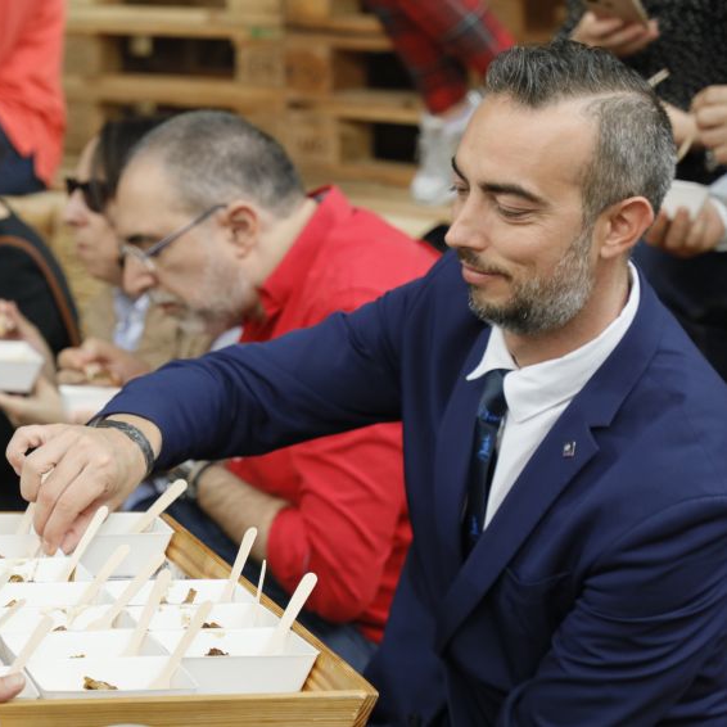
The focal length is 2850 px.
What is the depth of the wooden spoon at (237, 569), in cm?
216.6
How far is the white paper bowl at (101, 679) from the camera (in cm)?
201.0
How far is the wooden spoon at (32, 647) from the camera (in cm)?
199.1
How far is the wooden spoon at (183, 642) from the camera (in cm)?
200.1
